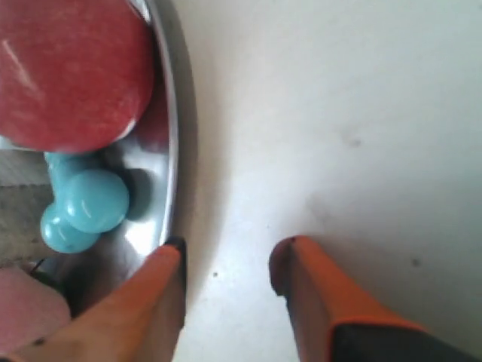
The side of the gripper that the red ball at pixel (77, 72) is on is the left.
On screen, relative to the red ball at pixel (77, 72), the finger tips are lower.
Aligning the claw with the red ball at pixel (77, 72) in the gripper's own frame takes 58 millimeters left and 56 millimeters up.
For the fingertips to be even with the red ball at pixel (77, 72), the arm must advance 40 millimeters.
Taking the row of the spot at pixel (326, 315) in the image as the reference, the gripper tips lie above it.
